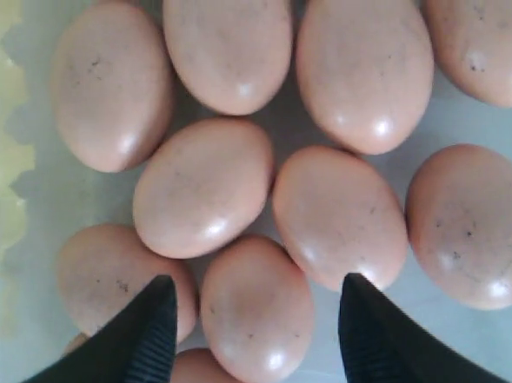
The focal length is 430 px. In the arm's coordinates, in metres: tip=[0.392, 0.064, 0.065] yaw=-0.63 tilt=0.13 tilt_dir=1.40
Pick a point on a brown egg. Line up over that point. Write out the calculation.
Brown egg: pixel (257, 313)
Going straight down, the gripper lands at: (263, 259)
Error right in the image ≈ -0.001 m
Error up in the image ≈ -0.017 m
Image right, in the arm's axes = (cos(yaw), sin(yaw)) = (cos(-0.63), sin(-0.63)) = (0.808, -0.589)
Image up, in the arm's axes = (-sin(yaw), cos(yaw)) = (0.589, 0.808)
Move = error right · image right + error up · image up = -0.001 · (0.808, -0.589) + (-0.017) · (0.589, 0.808) = (-0.011, -0.013) m
Goal = tip + move = (0.392, 0.064) + (-0.011, -0.013) = (0.381, 0.051) m
Length of the move = √((-0.011)² + (-0.013)²) = 0.017 m
Lined up before the move (within 0.02 m)? 0.017 < 0.02, so yes
